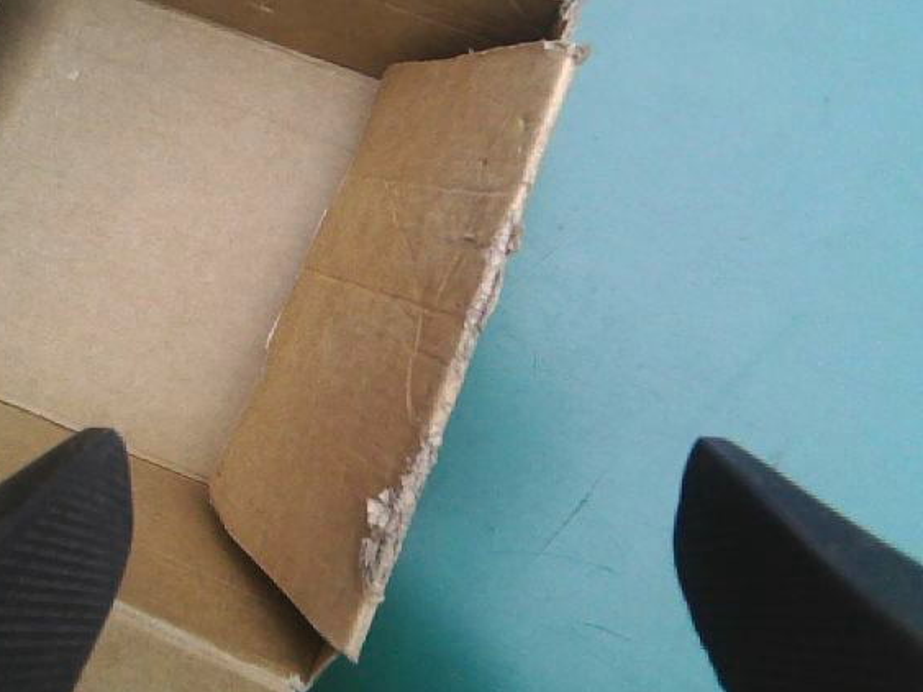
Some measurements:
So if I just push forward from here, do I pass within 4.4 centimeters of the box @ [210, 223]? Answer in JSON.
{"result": false}
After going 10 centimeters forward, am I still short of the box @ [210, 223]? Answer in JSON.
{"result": true}
